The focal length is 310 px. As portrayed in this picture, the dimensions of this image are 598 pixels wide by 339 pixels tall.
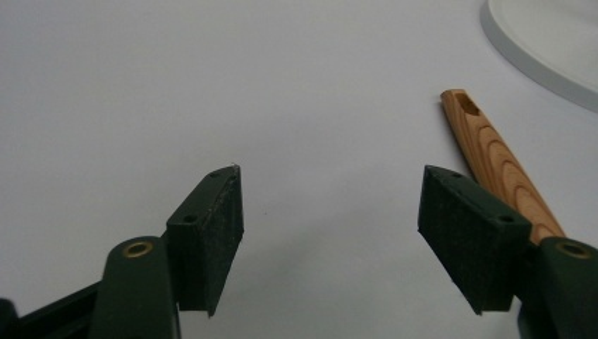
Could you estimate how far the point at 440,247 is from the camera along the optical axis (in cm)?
8.8

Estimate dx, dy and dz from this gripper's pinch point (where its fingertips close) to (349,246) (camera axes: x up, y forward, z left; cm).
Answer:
(-2.6, 2.2, -1.2)

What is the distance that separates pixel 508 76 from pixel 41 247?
0.289 meters

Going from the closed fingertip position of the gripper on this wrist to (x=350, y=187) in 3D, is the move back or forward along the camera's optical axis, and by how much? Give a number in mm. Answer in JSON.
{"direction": "forward", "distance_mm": 40}

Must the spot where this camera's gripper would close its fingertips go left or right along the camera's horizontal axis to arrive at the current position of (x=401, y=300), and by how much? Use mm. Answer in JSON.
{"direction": "right", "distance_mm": 32}

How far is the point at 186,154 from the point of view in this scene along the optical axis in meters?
0.161

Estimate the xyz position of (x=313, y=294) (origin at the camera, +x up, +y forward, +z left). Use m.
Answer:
(-0.050, 0.123, -0.006)

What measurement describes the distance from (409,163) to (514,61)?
0.449 feet

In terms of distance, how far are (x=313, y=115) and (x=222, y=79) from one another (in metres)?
0.065

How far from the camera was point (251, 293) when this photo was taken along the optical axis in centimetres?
12.2

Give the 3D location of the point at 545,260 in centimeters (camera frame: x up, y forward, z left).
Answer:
(-1.8, 6.2, -5.0)

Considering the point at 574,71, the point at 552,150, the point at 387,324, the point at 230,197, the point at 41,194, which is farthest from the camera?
the point at 574,71

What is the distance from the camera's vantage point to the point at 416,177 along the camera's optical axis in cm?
16.0

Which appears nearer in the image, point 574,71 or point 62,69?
point 62,69

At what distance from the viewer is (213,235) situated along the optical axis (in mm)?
74

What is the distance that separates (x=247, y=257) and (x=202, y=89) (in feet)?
0.370

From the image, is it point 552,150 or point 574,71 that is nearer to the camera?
point 552,150

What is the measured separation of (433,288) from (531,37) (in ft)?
0.752

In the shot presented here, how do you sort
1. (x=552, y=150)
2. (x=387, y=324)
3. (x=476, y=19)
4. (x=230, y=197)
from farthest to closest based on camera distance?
(x=476, y=19)
(x=552, y=150)
(x=387, y=324)
(x=230, y=197)

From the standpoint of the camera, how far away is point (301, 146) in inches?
6.60

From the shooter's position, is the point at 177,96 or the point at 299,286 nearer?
the point at 299,286

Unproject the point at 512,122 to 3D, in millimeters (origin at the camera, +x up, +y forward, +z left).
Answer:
(29, 188, -132)

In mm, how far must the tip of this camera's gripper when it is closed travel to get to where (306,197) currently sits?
37

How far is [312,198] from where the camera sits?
5.87 inches

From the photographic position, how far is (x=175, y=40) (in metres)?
0.220

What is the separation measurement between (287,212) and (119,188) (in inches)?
3.22

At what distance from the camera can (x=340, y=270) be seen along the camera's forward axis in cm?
12.9
